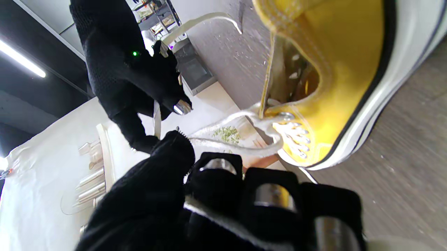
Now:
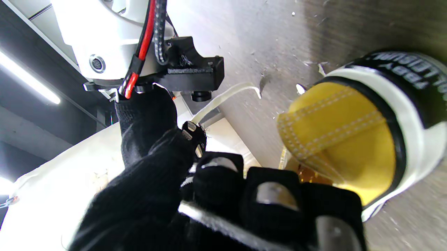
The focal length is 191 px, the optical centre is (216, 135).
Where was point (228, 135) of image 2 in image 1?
[221, 99]
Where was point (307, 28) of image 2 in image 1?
out of view
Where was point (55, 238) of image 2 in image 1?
[55, 205]
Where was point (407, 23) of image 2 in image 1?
out of view
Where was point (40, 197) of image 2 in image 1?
[35, 167]
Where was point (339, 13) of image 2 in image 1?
out of view
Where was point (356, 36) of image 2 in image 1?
out of view
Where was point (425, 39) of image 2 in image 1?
out of view
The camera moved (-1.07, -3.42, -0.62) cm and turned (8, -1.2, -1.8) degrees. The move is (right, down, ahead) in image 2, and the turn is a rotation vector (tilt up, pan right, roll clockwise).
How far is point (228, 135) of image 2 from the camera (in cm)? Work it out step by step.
Same point in image 1: (221, 99)
Lens distortion: small
With the camera's turn undone = (221, 99) rotated by (-8, 1.2, 1.8) degrees = (226, 126)
Disparity in y = 126 - 135 = -9 px, too small to triangulate
Depth: about 71.4 cm
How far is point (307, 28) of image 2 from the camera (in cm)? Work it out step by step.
Same point in image 1: out of view, so can't triangulate
Depth: about 12.9 cm
